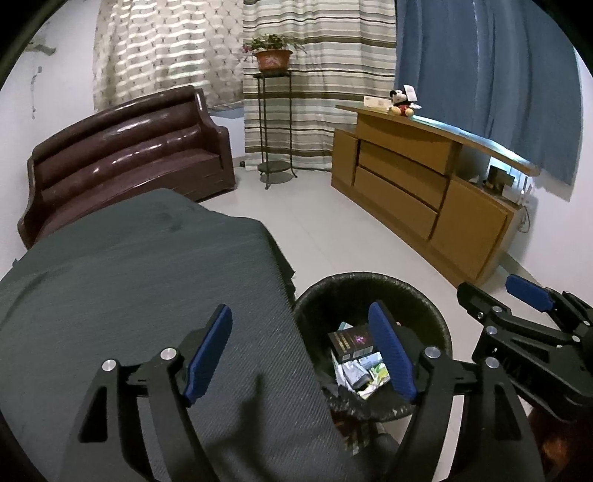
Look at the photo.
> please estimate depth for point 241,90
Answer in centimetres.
173 cm
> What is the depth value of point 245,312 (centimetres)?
19 cm
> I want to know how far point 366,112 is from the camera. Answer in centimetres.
104 cm
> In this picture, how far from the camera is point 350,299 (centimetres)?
38 cm
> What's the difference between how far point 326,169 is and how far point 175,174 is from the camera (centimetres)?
67 cm
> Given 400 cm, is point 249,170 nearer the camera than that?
Yes
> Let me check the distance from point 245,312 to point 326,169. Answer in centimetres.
205 cm
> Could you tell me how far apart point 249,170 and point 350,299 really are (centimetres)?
204 cm
